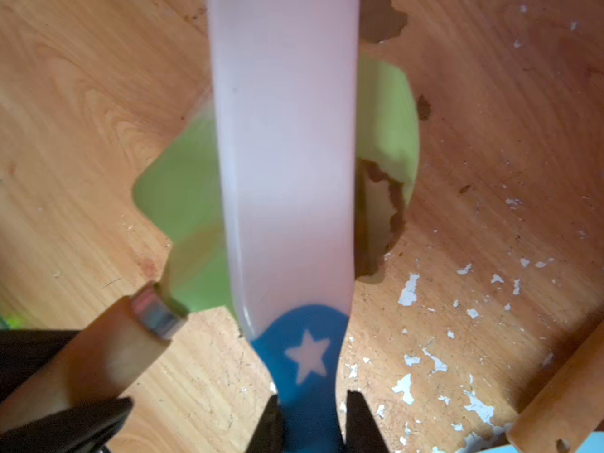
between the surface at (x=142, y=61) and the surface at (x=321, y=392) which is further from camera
The surface at (x=142, y=61)

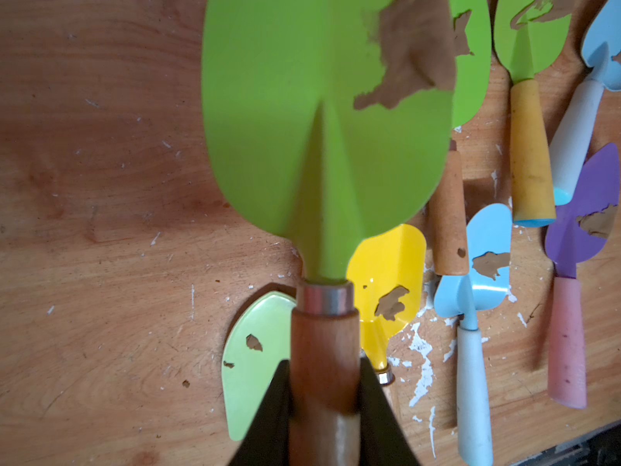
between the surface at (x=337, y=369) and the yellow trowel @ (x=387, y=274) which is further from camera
The yellow trowel @ (x=387, y=274)

